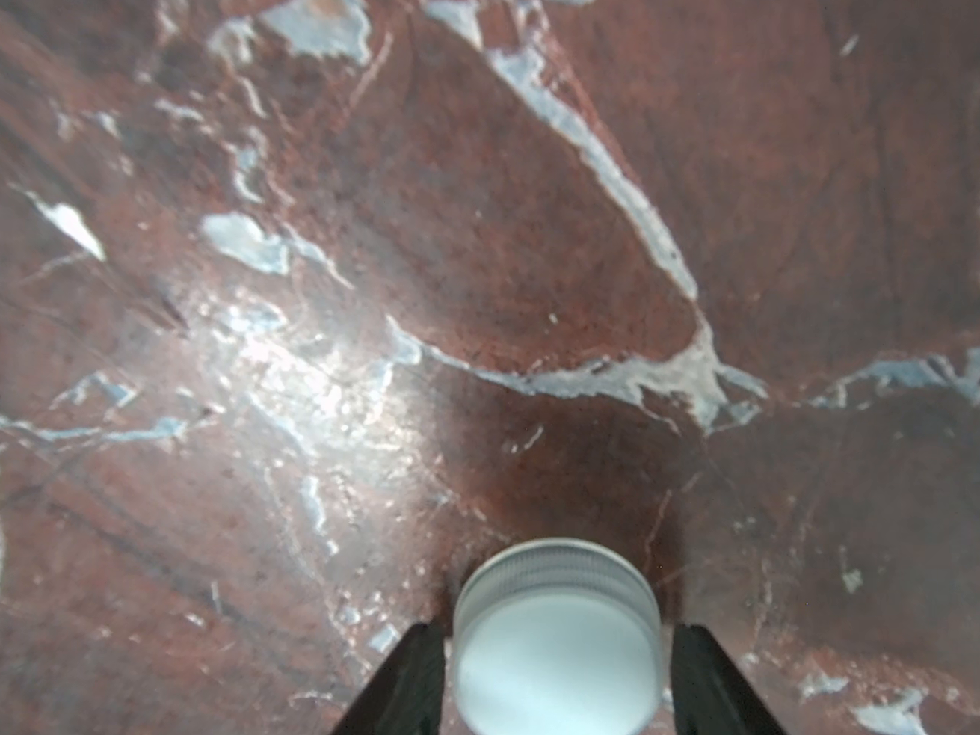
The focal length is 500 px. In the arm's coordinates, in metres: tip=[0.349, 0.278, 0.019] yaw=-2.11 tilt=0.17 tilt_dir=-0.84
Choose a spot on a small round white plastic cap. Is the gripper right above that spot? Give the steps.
Small round white plastic cap: pixel (558, 656)
Where the gripper would land: (556, 652)
Gap right in the picture ≈ 0.001 m
Gap up in the picture ≈ 0.006 m
Picture right, in the arm's axes = (cos(yaw), sin(yaw)) = (cos(-2.11), sin(-2.11)) = (-0.513, -0.858)
Picture up, in the arm's axes = (-sin(yaw), cos(yaw)) = (0.858, -0.513)
Move = gap right · picture right + gap up · picture up = 0.001 · (-0.513, -0.858) + 0.006 · (0.858, -0.513) = (0.005, -0.004) m
Target = tip + move = (0.349, 0.278) + (0.005, -0.004) = (0.354, 0.274) m
Distance to move = √(0.005² + (-0.004)²) = 0.006 m
Lined up (within 0.02 m)? 0.006 < 0.02, so yes
